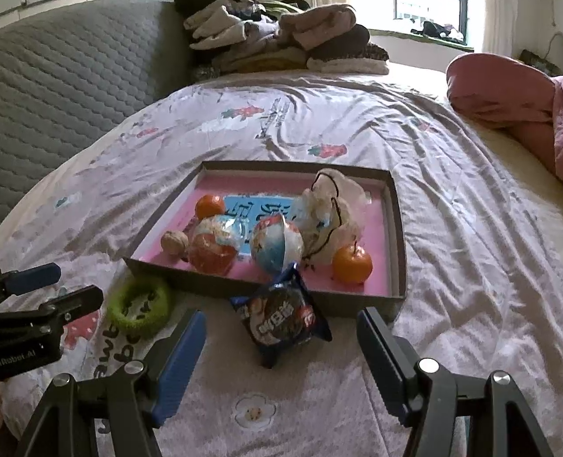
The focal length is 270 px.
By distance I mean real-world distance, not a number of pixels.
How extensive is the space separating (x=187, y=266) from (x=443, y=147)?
1.705 ft

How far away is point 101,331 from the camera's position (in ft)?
0.759

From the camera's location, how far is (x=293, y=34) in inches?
40.64

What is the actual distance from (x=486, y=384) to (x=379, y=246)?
23.9 centimetres

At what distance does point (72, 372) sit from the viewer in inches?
7.55

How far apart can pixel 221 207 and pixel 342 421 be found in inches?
10.90

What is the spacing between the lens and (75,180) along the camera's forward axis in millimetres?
484

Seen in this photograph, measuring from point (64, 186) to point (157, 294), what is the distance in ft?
1.543

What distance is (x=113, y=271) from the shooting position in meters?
0.299

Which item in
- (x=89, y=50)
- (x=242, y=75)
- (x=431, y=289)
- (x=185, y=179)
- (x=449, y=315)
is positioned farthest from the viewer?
(x=242, y=75)

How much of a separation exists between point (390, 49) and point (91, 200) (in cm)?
282.7

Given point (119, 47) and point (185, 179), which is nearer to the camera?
point (185, 179)

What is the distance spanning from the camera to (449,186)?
37.4 centimetres

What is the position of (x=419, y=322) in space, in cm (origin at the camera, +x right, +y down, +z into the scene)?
(12.8, 8.5, 21.6)

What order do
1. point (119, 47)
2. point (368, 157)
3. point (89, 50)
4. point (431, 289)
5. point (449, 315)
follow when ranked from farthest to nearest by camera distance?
1. point (119, 47)
2. point (89, 50)
3. point (368, 157)
4. point (431, 289)
5. point (449, 315)

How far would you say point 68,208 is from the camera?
0.407 metres

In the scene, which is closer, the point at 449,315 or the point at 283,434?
the point at 283,434

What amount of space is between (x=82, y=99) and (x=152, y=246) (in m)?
0.765

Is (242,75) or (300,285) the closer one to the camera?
(300,285)

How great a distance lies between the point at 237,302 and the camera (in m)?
0.214

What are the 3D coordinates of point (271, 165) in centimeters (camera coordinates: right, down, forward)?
(-1.5, -9.8, 41.1)

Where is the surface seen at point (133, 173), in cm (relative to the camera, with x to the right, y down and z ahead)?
(-29.9, -11.4, 48.4)

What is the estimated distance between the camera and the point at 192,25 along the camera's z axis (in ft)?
3.537
